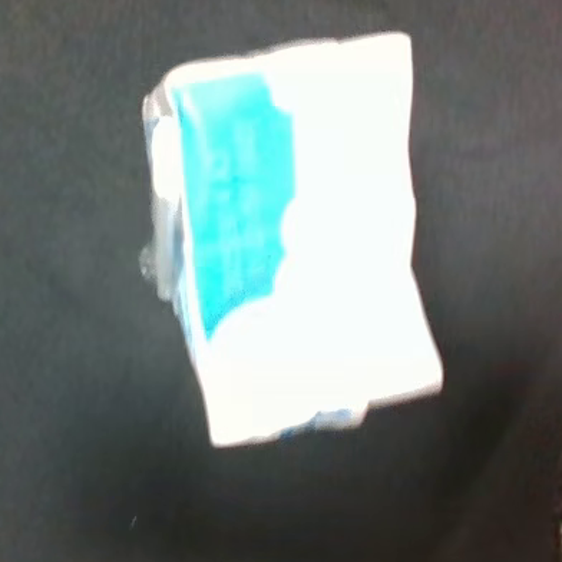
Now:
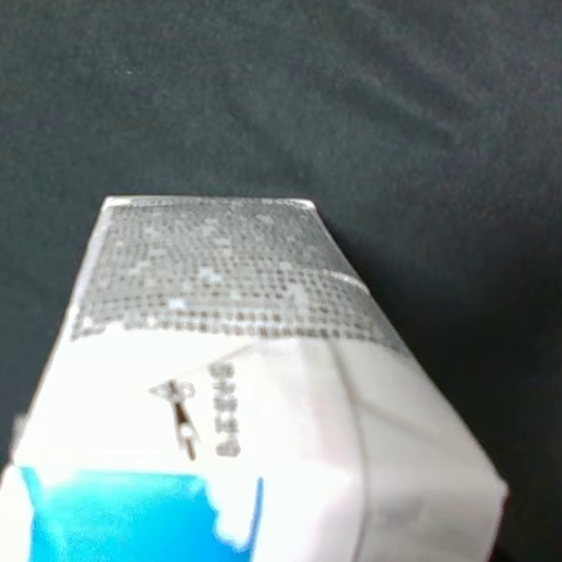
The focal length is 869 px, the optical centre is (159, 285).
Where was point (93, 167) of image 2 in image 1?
[146, 80]
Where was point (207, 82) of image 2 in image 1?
[216, 5]
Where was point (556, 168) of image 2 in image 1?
[470, 24]
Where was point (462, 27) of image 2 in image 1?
out of view
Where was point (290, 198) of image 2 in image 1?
hidden
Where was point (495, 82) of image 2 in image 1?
out of view
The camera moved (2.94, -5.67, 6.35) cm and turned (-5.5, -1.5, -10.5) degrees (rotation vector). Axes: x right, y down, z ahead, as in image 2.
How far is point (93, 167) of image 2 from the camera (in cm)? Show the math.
Match in image 1: (146, 80)
Lens distortion: small
Corrected for the turn = (146, 80) rotated by (5.5, 1.5, 10.5) degrees = (215, -7)
Parallax in y = -7 - 167 = -174 px
Pixels from centre = -7 - 285 = -292 px
Depth = (focal length * move down - pixels from centre * move ahead) / parallax = (869 * (-5.67) - (-292) * 6.35) / (-174) = (-4927.23 - (-1854.2)) / (-174) = -3073.03 / (-174) = 17.7 cm
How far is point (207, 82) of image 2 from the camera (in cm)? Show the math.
Match in image 1: (216, 5)
Lens distortion: small
Corrected for the turn = (216, 5) rotated by (5.5, 1.5, 10.5) degrees = (301, -73)
Parallax in y = -73 - 82 = -155 px
Pixels from centre = -73 - 285 = -358 px
Depth = (focal length * move down - pixels from centre * move ahead) / parallax = (869 * (-5.67) - (-358) * 6.35) / (-155) = (-4927.23 - (-2273.3)) / (-155) = -2653.93 / (-155) = 17.1 cm
